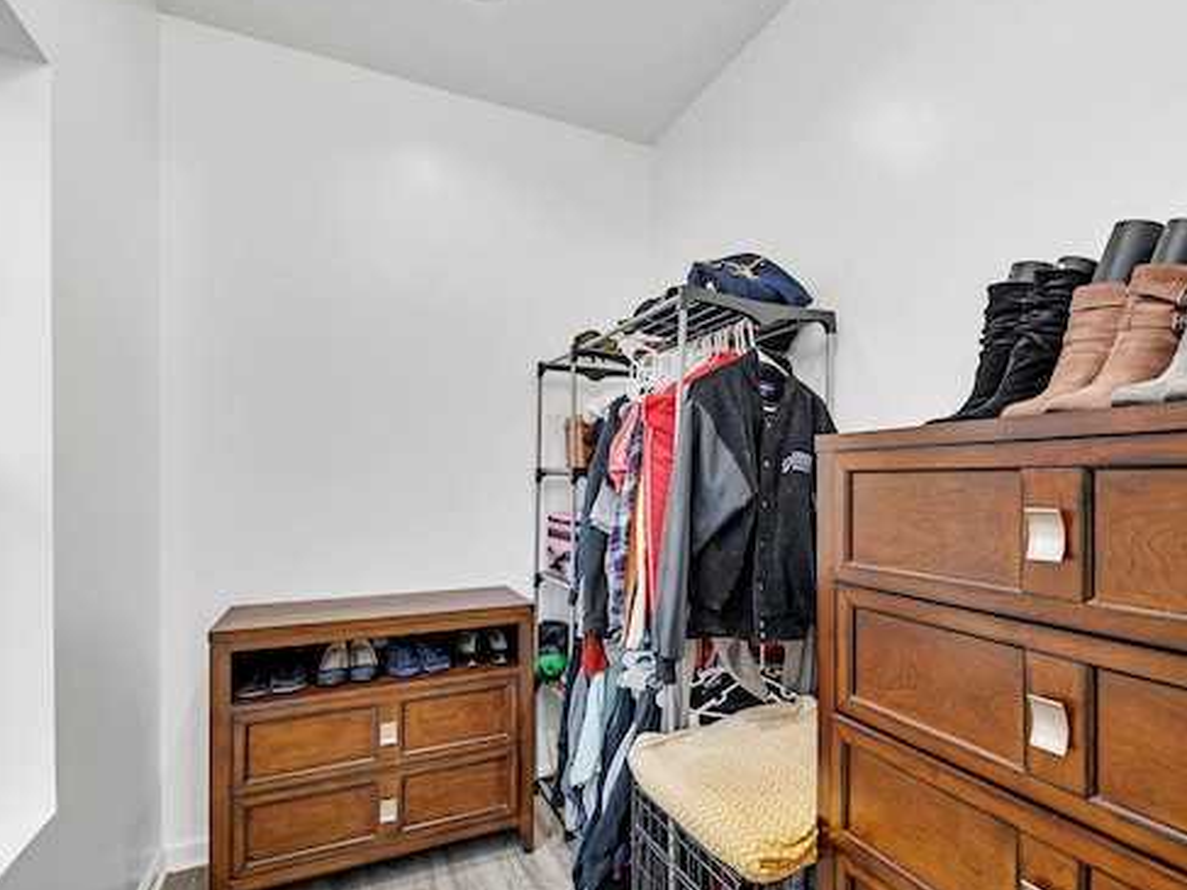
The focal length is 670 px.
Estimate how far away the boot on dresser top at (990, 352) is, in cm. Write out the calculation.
Edges: (1016, 280), (954, 421)
Actual size ≈ 24.3 cm
Apparent size = √((1016 − 954)² + (421 − 280)²) = 154 px
Distance = focal length × actual size ÷ apparent size = 670 × 24.3 ÷ 154 = 105.7 cm
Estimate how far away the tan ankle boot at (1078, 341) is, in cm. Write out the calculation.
Edges: (1116, 282), (1036, 415)
Actual size ≈ 20.2 cm
Apparent size = √((1116 − 1036)² + (415 − 282)²) = 155 px
Distance = focal length × actual size ÷ apparent size = 670 × 20.2 ÷ 155 = 87.3 cm
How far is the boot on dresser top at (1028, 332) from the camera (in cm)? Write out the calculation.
Edges: (1080, 257), (990, 417)
Actual size ≈ 26.9 cm
Apparent size = √((1080 − 990)² + (417 − 257)²) = 184 px
Distance = focal length × actual size ÷ apparent size = 670 × 26.9 ÷ 184 = 98.0 cm
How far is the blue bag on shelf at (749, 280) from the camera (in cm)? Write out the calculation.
Edges: (688, 272), (812, 298)
Actual size ≈ 34.8 cm
Apparent size = √((812 − 688)² + (298 − 272)²) = 127 px
Distance = focal length × actual size ÷ apparent size = 670 × 34.8 ÷ 127 = 183.6 cm
